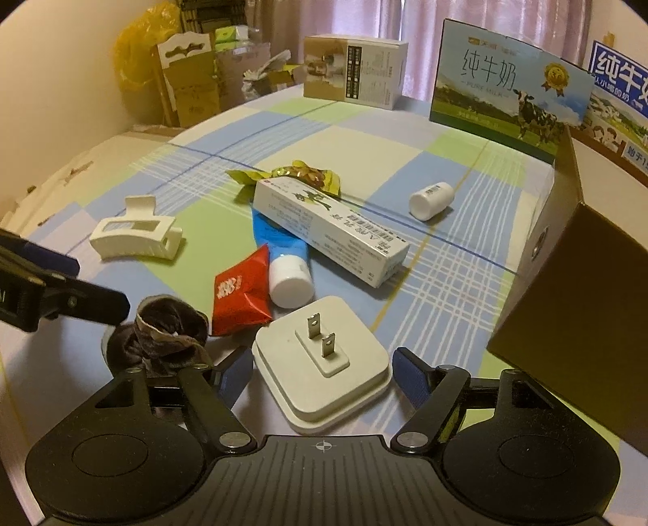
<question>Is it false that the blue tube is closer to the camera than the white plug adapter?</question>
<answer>Yes.</answer>
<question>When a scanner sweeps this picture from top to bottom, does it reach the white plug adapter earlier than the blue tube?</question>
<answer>No.</answer>
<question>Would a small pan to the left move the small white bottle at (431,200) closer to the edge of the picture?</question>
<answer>Yes.</answer>
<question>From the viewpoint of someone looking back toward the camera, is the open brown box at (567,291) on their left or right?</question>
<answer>Left.</answer>
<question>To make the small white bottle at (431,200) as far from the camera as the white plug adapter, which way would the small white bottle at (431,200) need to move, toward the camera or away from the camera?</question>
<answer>Toward the camera.</answer>
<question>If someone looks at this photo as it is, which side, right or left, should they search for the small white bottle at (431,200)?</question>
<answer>Right.</answer>
